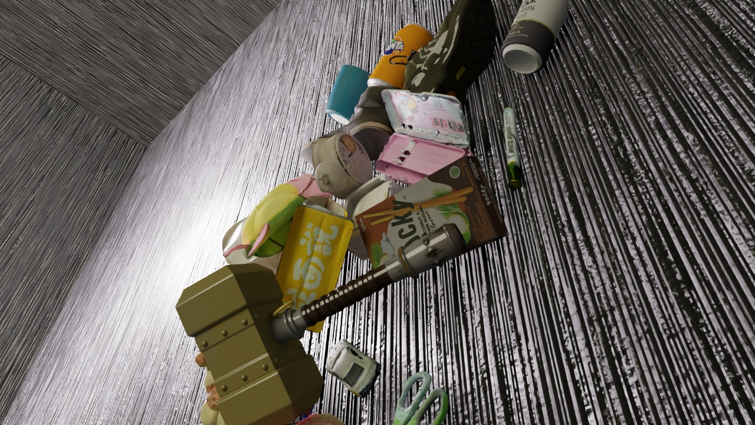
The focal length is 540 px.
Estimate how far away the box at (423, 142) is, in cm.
80.2
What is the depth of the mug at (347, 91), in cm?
113.6
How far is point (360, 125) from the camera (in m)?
0.957
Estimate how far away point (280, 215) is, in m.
0.838
